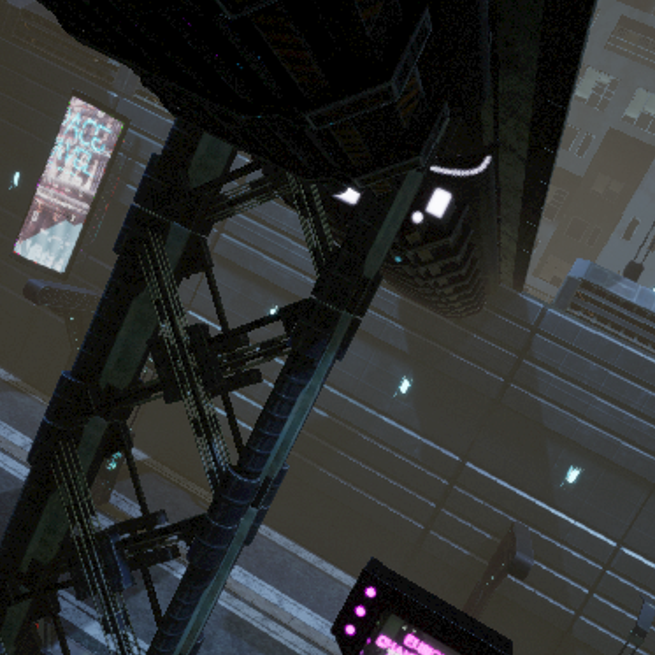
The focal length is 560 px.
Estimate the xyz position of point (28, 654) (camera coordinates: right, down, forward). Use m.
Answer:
(-5.84, 6.48, 10.98)

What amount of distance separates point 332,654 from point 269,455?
1103 centimetres

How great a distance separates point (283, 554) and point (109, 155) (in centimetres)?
1659

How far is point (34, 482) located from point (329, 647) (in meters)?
11.0

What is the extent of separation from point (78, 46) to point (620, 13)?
27.4 m

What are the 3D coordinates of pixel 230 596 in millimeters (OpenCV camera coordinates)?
(-2782, 7876, 15811)

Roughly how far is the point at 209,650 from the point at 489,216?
11.9 metres

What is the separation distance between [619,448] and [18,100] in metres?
26.5

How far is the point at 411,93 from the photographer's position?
484 centimetres

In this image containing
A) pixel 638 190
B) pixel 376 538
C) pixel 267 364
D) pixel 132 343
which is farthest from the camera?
pixel 638 190

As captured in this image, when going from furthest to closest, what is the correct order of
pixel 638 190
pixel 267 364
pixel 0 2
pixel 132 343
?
pixel 638 190, pixel 0 2, pixel 267 364, pixel 132 343

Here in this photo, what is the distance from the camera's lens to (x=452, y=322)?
19563 mm

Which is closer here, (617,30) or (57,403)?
(57,403)

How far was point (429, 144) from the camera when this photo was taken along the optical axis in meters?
5.41

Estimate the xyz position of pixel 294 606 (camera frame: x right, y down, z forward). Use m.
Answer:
(-1.01, 8.66, 16.49)

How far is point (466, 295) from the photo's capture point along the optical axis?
14.7m

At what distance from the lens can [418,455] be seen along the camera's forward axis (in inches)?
765

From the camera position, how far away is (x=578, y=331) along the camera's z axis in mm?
18154

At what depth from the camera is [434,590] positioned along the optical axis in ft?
62.4

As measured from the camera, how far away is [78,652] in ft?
38.4

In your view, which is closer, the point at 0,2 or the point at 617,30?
the point at 0,2

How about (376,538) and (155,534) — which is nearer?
(155,534)

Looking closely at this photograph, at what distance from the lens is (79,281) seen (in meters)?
24.1
